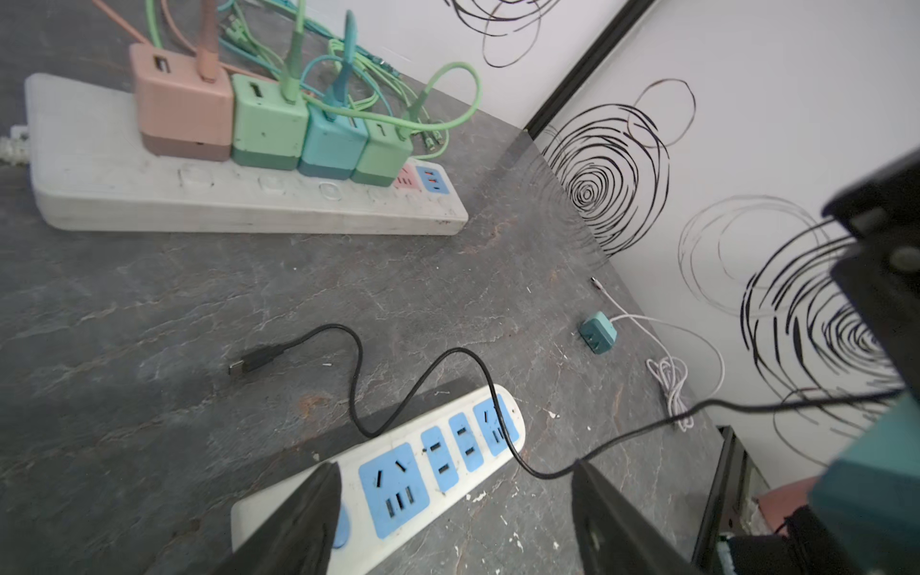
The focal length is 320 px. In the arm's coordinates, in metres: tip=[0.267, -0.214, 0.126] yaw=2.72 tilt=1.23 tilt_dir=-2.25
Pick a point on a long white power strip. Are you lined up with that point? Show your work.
Long white power strip: pixel (417, 468)
Where the gripper would land, going straight down: (317, 521)
Gap right in the picture ~ 0.042 m
Gap up in the picture ~ 0.024 m
Picture right, in the arm's axes = (cos(yaw), sin(yaw)) = (cos(2.72), sin(2.72)) = (-0.912, 0.409)
Picture up, in the arm's axes = (-sin(yaw), cos(yaw)) = (-0.409, -0.912)
Move = gap right * picture right + gap up * picture up = 0.042 * (-0.912, 0.409) + 0.024 * (-0.409, -0.912) = (-0.048, -0.005) m
New position = tip + move = (0.267, -0.214) + (-0.048, -0.005) = (0.219, -0.219) m
Distance to move = sqrt((-0.048)**2 + (-0.005)**2) = 0.048 m
Lined up (within 0.02 m)? 0.048 >= 0.02, so no
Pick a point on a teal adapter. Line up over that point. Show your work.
Teal adapter: pixel (599, 334)
Where the gripper would land, going straight down: (317, 521)
Gap right in the picture ~ 0.304 m
Gap up in the picture ~ 0.205 m
Picture right, in the arm's axes = (cos(yaw), sin(yaw)) = (cos(2.72), sin(2.72)) = (-0.912, 0.409)
Picture up, in the arm's axes = (-sin(yaw), cos(yaw)) = (-0.409, -0.912)
Move = gap right * picture right + gap up * picture up = 0.304 * (-0.912, 0.409) + 0.205 * (-0.409, -0.912) = (-0.361, -0.063) m
New position = tip + move = (0.267, -0.214) + (-0.361, -0.063) = (-0.094, -0.277) m
Distance to move = sqrt((-0.361)**2 + (-0.063)**2) = 0.366 m
Lined up to begin with (within 0.02 m)? 0.366 >= 0.02, so no
